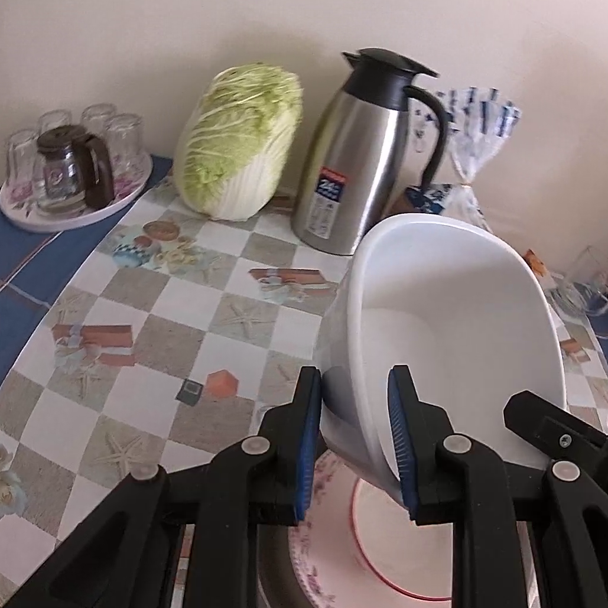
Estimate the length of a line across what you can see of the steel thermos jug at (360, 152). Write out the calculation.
True size ≈ 16.1 cm
Opposite edges: (313, 136), (433, 178)
Apparent size = √((433 − 313)² + (178 − 136)²) = 127 px
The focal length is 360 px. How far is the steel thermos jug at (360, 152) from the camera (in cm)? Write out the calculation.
Distance from the camera = focal length × true size ÷ apparent size = 360 × 16.1 ÷ 127 = 45.6 cm
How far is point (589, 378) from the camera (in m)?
0.474
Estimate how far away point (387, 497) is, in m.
0.252
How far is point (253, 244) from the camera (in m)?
0.471
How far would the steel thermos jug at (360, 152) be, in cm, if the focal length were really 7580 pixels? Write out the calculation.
Distance from the camera = focal length × true size ÷ apparent size = 7580 × 16.1 ÷ 127 = 960.9 cm
